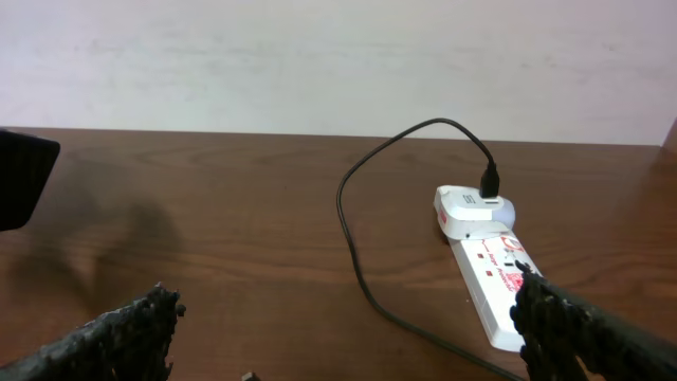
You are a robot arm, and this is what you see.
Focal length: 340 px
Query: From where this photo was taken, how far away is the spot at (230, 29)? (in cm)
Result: 51.7
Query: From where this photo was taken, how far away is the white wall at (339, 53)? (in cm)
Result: 53.1
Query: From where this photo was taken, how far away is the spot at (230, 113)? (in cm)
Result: 58.7
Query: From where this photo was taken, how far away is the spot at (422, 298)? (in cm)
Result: 30.3
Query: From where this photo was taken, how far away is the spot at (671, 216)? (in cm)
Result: 41.1
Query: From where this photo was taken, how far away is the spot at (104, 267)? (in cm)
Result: 33.2
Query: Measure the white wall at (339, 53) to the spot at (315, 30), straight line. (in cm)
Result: 4.8
